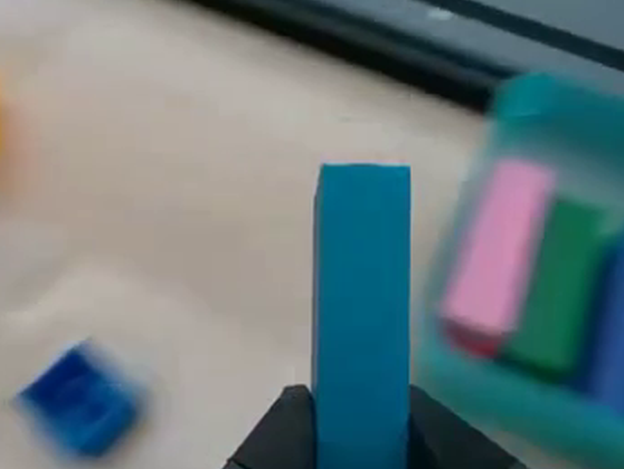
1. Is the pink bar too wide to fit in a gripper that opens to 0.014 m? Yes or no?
yes
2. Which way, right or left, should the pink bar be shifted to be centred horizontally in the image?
left
